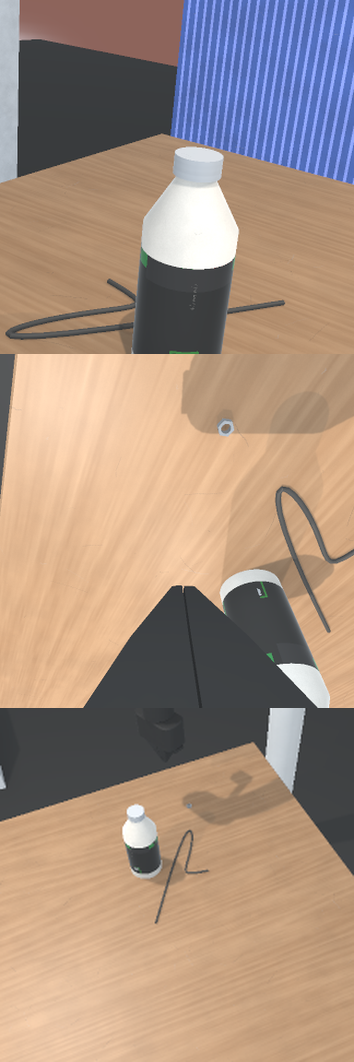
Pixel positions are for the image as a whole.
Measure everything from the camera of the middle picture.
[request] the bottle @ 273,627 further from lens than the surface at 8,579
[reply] Nope.
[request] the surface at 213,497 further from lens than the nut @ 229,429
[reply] Yep.
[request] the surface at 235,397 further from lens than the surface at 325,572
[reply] Nope.
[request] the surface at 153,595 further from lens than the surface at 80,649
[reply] Nope.
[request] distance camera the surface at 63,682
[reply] 16.4 in.
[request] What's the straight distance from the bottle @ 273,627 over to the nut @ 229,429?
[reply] 6.2 in.
